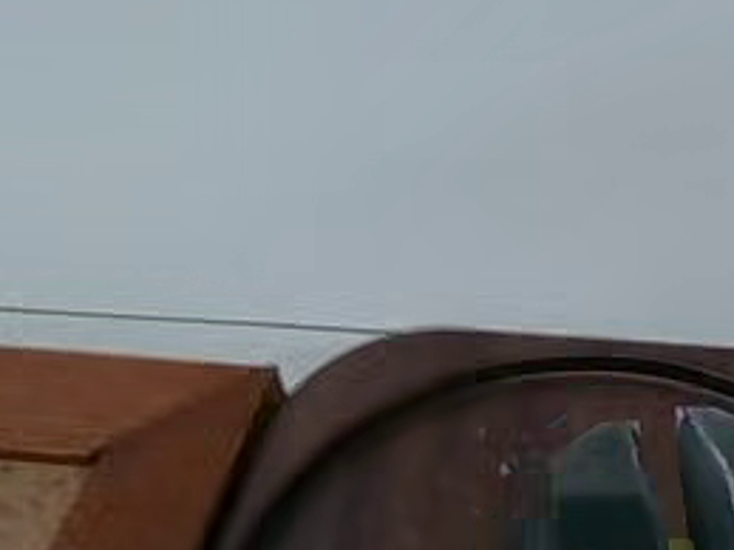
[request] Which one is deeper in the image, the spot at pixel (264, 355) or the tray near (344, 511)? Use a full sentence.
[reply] Of the tray near (344, 511) and the spot at pixel (264, 355), the more distant from the viewpoint is the spot at pixel (264, 355).
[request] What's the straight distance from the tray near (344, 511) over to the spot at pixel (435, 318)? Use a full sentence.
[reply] As the crow flies, the tray near (344, 511) to the spot at pixel (435, 318) is 5 centimetres.
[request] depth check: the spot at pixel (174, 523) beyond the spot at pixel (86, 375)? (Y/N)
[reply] N
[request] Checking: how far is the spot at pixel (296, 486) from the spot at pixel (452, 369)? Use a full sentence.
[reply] distance from the spot at pixel (296, 486) to the spot at pixel (452, 369) is roughly 3 centimetres
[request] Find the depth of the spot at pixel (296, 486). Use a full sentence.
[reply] The spot at pixel (296, 486) is at a depth of 15 centimetres.
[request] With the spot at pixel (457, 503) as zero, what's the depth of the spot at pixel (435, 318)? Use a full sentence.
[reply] Along the depth axis, the spot at pixel (435, 318) lies beyond the spot at pixel (457, 503) by 4 centimetres.
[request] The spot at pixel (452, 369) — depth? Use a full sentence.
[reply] In this image, the depth of the spot at pixel (452, 369) is roughly 16 centimetres.
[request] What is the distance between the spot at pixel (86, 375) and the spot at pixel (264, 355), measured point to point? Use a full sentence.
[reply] The estimated distance from the spot at pixel (264, 355) to the spot at pixel (86, 375) is 3 centimetres.
